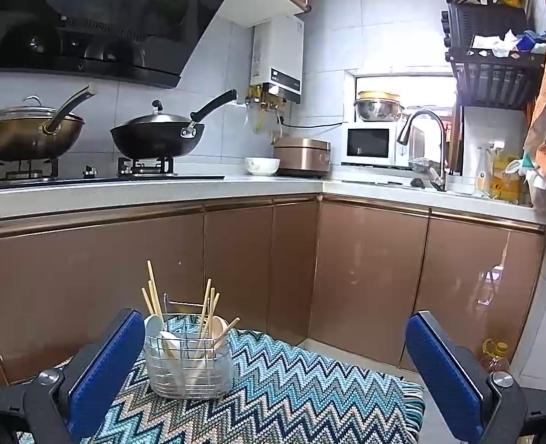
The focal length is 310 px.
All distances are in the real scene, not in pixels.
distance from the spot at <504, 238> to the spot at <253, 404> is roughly 36 in
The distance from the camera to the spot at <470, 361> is 3 in.
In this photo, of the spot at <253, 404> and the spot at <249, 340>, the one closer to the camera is the spot at <253, 404>.
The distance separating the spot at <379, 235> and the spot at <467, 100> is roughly 33 in.
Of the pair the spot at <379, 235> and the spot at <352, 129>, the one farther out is the spot at <352, 129>.
